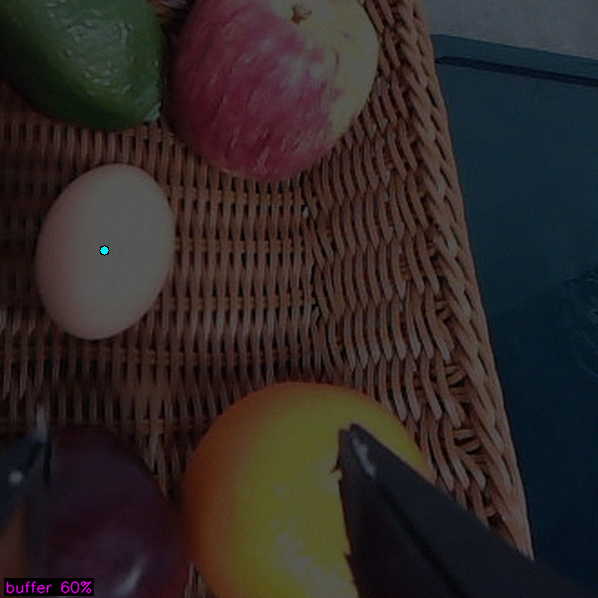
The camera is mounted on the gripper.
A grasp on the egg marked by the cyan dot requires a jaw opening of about 0.045 m.
